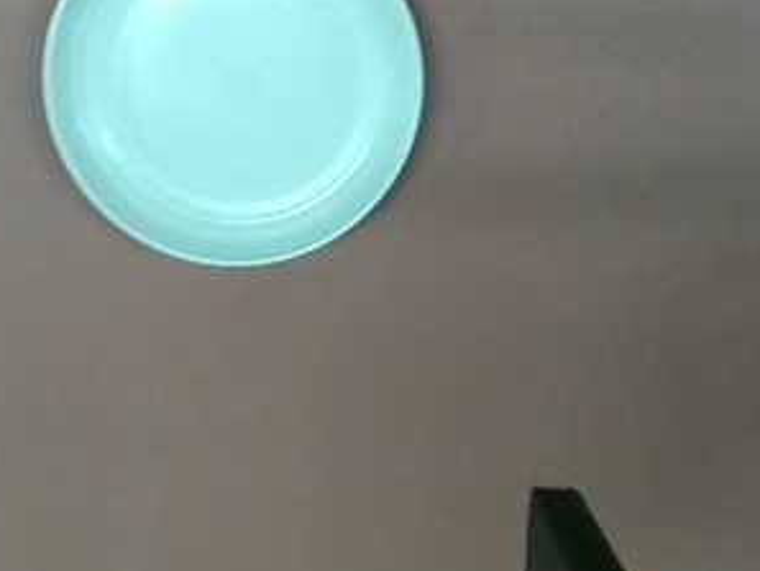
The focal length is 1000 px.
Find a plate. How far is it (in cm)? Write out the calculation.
Location: (234, 78)
Opposite edges: (42, 80), (426, 80)
Span in pixels = 426 - 42 = 384 px
True span ≈ 20.2 cm
Depth = focal length · true span / span in pixels = 1000 · 20.2 / 384 = 52.6 cm
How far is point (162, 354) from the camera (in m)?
0.59
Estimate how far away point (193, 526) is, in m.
0.62
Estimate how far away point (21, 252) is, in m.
0.58
